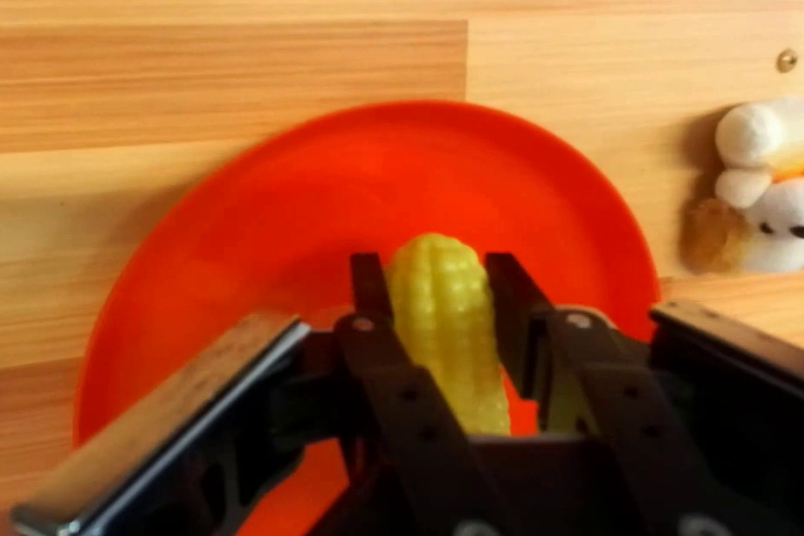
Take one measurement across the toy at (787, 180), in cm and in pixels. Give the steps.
Actual size ≈ 6.1 cm
Edges: (787, 98), (787, 272)
Size in the image = 272 − 98 = 174 px
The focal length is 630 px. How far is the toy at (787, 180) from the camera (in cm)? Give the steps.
Depth = focal length × actual size / size in the image = 630 × 6.1 / 174 = 22.1 cm
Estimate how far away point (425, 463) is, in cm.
8.0
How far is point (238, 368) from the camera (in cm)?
10.9
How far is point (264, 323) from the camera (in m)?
0.124
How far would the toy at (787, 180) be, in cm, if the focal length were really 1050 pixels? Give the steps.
Depth = focal length × actual size / size in the image = 1050 × 6.1 / 174 = 36.8 cm
